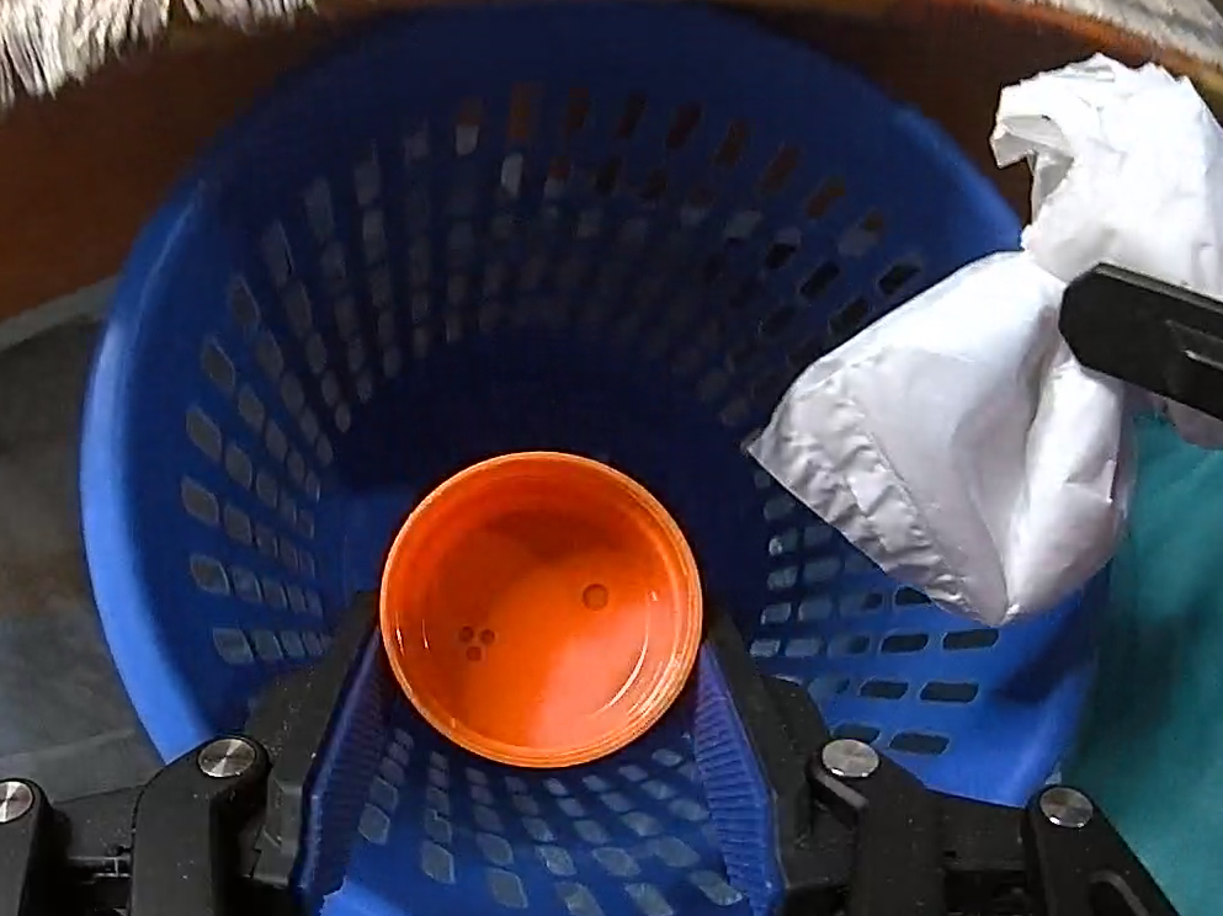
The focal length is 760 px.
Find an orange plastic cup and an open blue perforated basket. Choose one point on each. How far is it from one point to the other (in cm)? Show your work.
Orange plastic cup: at (538, 608), depth ~ 11.2 cm
Open blue perforated basket: at (408, 237), depth ~ 24.8 cm
Offset across the image ~ 10.0 cm
Depth offset = 24.8 - 11.2 = 13.6 cm
Distance = sqrt(offset across the image**2 + depth offset**2) = sqrt(10.0**2 + 13.6**2) = 16.9 cm
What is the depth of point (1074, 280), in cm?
10.2
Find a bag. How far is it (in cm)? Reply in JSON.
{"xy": [1022, 384], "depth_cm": 10.7}
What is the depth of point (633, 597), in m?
0.114
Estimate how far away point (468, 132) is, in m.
0.215
